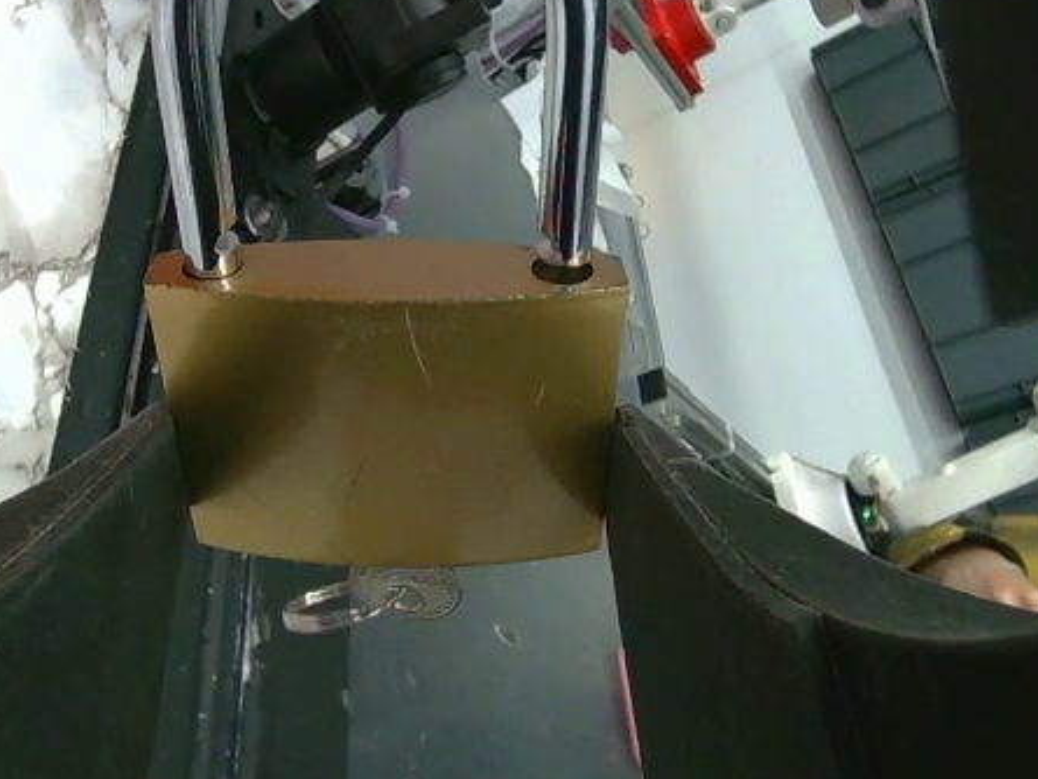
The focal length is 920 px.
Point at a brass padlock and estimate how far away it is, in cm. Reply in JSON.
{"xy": [390, 399], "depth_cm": 12.9}
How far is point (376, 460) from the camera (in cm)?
13.5
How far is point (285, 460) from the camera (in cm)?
13.5
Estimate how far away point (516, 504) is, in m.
0.139
